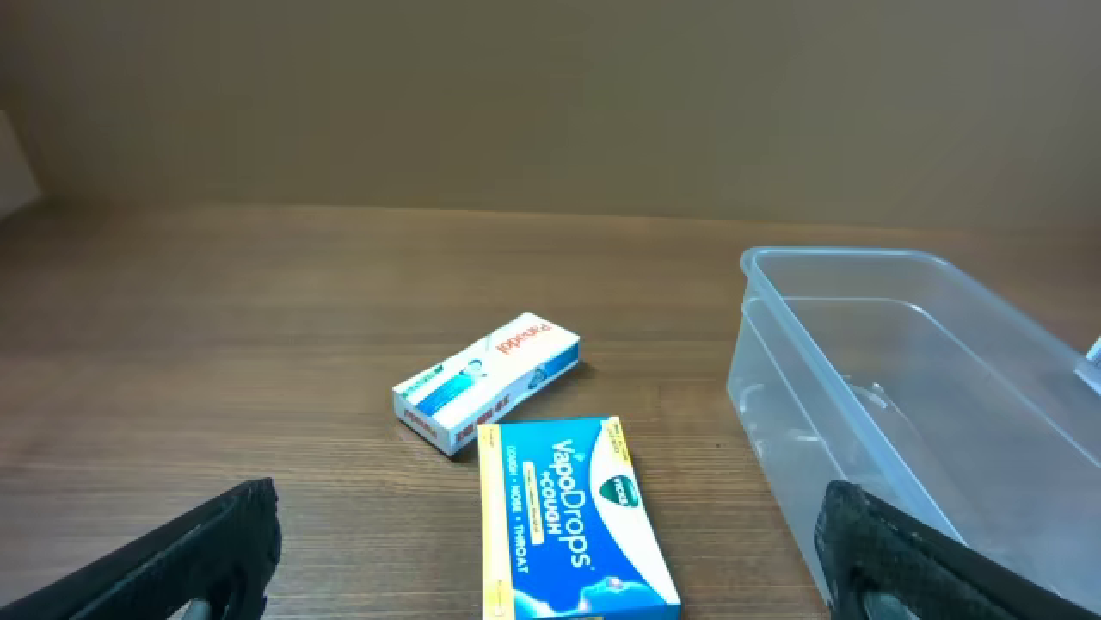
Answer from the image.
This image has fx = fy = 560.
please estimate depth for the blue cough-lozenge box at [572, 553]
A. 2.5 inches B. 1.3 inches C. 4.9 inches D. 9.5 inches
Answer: D
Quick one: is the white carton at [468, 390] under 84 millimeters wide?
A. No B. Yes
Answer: B
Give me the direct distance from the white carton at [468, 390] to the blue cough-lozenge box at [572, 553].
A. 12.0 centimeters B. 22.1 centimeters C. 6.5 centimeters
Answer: A
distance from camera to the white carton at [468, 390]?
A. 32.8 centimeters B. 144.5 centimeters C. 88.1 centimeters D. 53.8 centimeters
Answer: A
